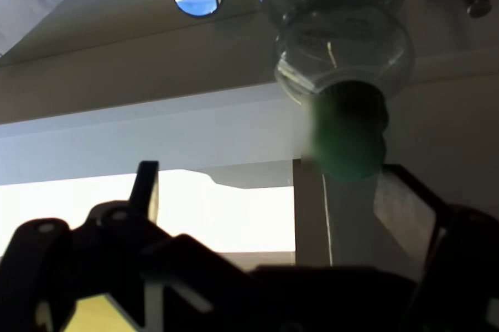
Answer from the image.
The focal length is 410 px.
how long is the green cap 0.039m
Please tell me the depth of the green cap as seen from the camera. 0.157m
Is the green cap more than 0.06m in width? no
